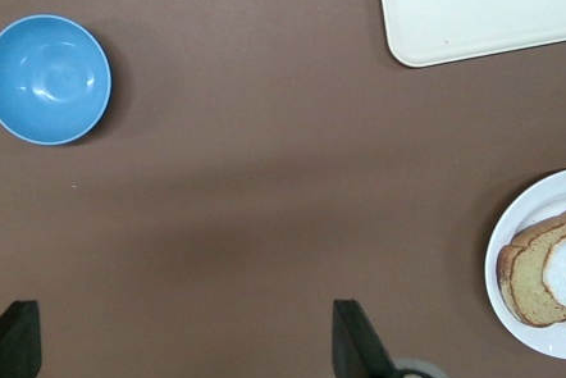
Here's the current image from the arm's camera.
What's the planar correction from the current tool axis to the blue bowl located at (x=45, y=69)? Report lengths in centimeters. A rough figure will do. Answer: 18 centimeters left and 9 centimeters up.
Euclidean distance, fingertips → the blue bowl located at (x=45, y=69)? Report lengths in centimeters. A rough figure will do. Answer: 44 centimeters.
